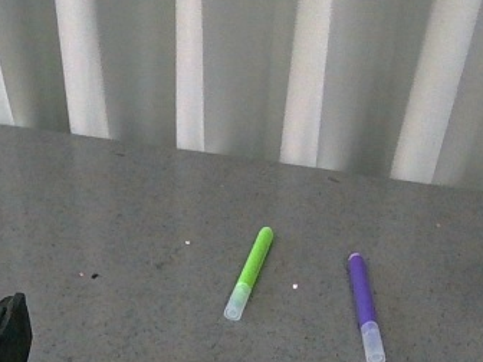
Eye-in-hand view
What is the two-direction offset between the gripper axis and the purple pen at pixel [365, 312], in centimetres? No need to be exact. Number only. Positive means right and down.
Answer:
(+14, +27)
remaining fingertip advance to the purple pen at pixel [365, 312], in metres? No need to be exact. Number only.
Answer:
0.31
